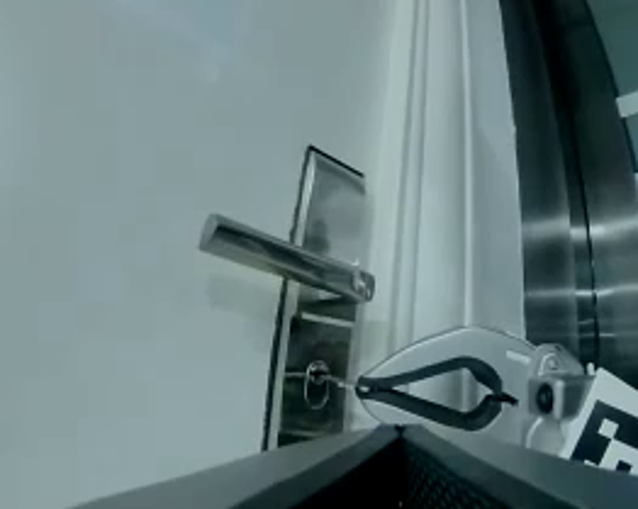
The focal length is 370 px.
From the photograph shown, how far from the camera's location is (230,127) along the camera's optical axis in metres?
0.295

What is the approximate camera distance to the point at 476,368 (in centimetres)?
22.0

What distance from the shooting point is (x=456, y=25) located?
0.489 meters

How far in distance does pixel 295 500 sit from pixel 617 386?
192 millimetres

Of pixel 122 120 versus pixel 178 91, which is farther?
pixel 178 91

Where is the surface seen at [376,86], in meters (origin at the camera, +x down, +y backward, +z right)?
(-0.203, -0.415, 0.064)

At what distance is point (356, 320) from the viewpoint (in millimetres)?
322

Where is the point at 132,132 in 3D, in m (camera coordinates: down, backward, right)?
(-0.085, -0.249, -0.134)

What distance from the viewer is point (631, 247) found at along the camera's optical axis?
0.483 meters

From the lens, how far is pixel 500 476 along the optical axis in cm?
6.4

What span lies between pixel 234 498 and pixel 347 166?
0.327m

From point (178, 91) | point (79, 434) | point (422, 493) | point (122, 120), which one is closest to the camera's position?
point (422, 493)

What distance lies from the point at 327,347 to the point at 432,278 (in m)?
0.127

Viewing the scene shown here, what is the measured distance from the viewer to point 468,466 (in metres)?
0.071

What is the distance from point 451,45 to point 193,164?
1.357 feet

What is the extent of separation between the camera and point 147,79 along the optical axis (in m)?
0.259
